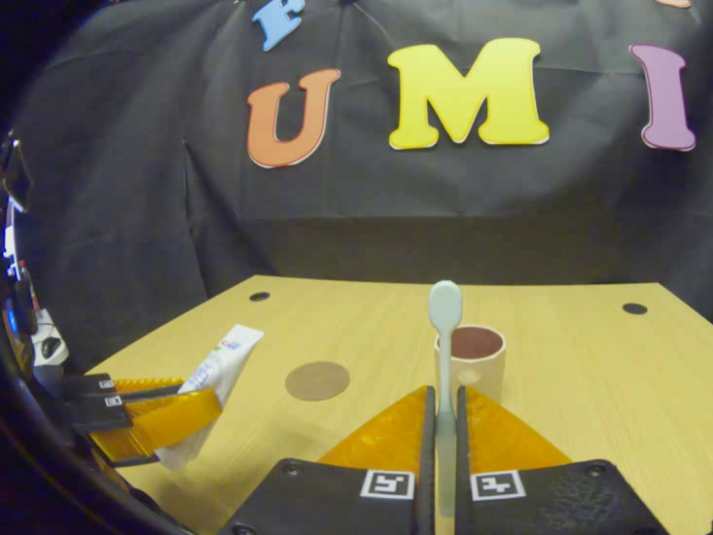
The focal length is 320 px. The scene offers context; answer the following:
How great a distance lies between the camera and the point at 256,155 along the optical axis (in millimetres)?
830

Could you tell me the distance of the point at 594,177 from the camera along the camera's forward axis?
0.459 metres

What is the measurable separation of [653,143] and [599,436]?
2.055 ft

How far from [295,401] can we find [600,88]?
0.845 meters

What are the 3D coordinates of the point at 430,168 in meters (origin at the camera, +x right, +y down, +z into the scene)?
(0.152, -0.244, 0.633)

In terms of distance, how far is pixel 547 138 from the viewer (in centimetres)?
49.3

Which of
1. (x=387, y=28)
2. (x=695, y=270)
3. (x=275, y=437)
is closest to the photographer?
(x=275, y=437)

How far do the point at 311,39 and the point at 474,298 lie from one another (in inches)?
36.78

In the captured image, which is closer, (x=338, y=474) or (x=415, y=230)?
(x=338, y=474)

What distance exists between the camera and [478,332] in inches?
12.28

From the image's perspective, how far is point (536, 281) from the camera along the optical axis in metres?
0.592

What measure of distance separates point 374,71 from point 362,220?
0.436 metres

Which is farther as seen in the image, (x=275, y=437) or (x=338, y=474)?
(x=275, y=437)

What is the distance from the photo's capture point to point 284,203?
811mm

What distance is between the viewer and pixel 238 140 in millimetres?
845

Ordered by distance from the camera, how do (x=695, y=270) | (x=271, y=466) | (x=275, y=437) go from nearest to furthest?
(x=271, y=466) < (x=275, y=437) < (x=695, y=270)

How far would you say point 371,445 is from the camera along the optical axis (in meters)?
0.090

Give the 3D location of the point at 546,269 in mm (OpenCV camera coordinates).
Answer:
(400, 8, 574)

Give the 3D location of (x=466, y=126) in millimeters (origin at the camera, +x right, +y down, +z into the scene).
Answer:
(217, -345, 575)

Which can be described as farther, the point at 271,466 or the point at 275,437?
the point at 275,437

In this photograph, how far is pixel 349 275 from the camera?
785mm

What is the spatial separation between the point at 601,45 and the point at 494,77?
0.291m

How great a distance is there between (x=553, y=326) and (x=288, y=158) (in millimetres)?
766
